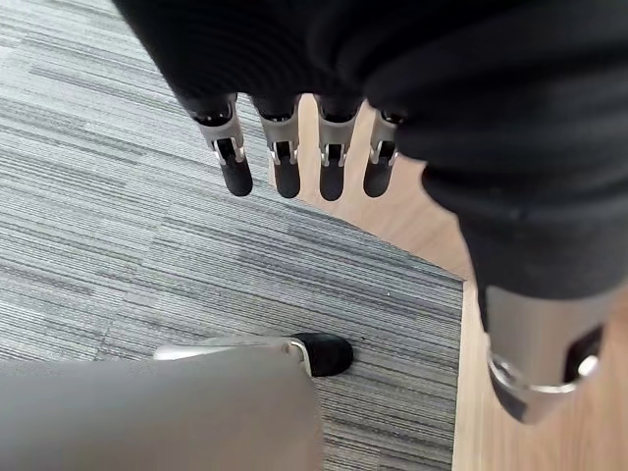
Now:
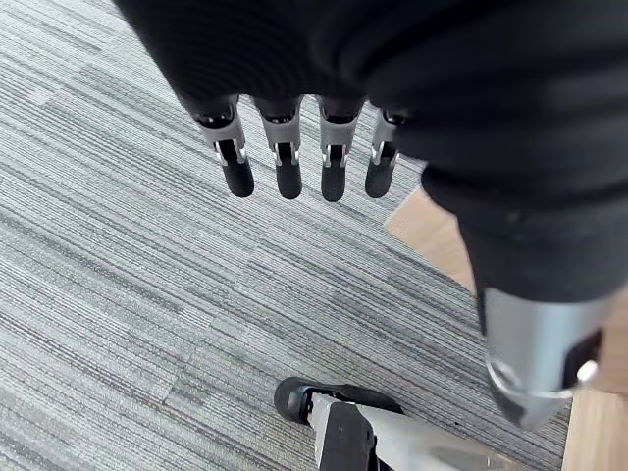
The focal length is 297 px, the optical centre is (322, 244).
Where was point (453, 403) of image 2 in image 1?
[357, 322]
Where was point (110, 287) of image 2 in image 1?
[22, 284]
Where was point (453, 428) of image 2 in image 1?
[359, 342]
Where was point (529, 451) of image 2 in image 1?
[429, 350]
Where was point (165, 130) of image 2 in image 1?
[58, 136]
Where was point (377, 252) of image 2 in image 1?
[276, 210]
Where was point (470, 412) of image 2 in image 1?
[372, 327]
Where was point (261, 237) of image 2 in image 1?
[163, 216]
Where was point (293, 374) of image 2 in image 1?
[209, 326]
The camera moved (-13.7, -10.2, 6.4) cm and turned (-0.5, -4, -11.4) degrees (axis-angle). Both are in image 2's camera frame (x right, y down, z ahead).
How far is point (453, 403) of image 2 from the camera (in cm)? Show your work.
In image 1: (357, 322)
Lens distortion: small
With the camera's turn undone = (357, 322) rotated by (0.5, 4, 11.4) degrees = (362, 327)
Disparity in x = 362 − 453 = -91 px
Pixels from centre = 362 − 322 = 40 px
Depth = (focal length × move right − pixels from centre × move ahead) / disparity = (297 × (-13.7) − 40 × 6.4) / (-91) = (-4068.9 − 256) / (-91) = -4324.9 / (-91) = 47.5 cm
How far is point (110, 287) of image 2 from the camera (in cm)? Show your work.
In image 1: (22, 284)
Lens distortion: small
With the camera's turn undone = (22, 284) rotated by (0.5, 4, 11.4) degrees = (60, 225)
Disparity in y = 225 − 287 = -62 px
Pixels from centre = 225 − 244 = -19 px
Depth = (focal length × move down − pixels from centre × move ahead) / disparity = (297 × (-10.2) − (-19) × 6.4) / (-62) = (-3029.4 − (-121.6)) / (-62) = -2907.8 / (-62) = 46.9 cm
